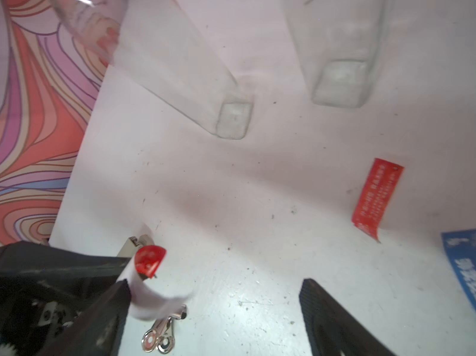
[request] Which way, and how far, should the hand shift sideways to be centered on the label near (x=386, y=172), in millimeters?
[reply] Right 148 mm.
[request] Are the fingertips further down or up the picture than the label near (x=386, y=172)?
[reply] Down.
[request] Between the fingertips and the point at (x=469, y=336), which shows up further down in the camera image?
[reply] The point at (x=469, y=336).
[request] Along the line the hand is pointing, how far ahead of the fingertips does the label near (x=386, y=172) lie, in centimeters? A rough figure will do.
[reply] About 10 cm.
